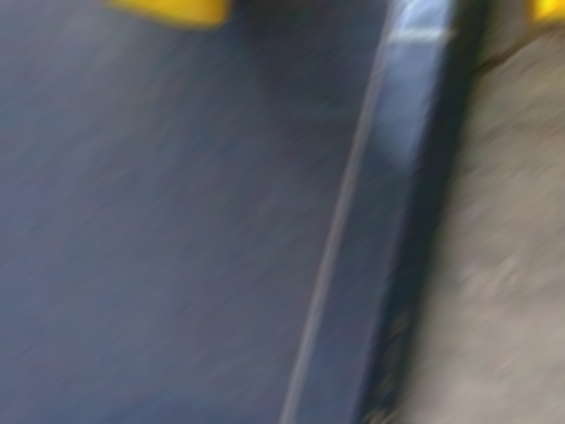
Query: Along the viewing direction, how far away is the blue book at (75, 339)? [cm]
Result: approx. 11 cm
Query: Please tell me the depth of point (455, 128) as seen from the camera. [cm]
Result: approx. 9 cm
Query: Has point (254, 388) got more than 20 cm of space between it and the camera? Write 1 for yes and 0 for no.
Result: 0
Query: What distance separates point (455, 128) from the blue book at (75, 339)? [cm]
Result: approx. 6 cm
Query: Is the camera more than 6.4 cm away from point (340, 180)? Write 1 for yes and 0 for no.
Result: 1
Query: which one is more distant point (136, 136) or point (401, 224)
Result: point (136, 136)
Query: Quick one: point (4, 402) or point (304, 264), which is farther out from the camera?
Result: point (4, 402)
